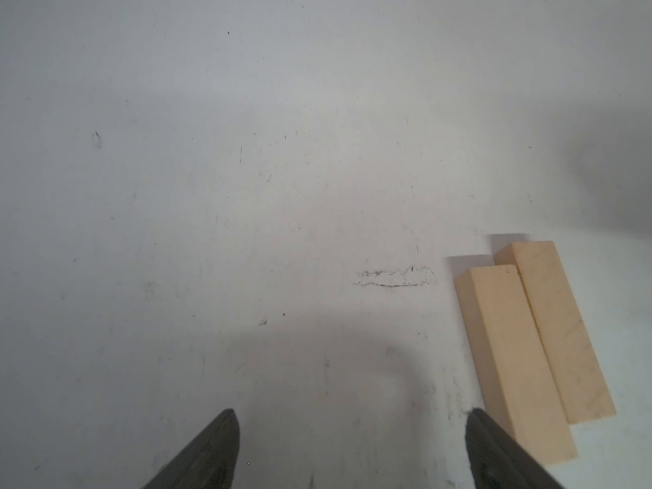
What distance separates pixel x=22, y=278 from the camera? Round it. About 12 cm
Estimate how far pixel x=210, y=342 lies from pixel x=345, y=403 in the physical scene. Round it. About 6 cm
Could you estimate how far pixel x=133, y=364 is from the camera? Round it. About 11 cm
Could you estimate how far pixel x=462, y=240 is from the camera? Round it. About 14 cm
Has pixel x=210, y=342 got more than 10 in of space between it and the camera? No
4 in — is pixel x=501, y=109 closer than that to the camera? No
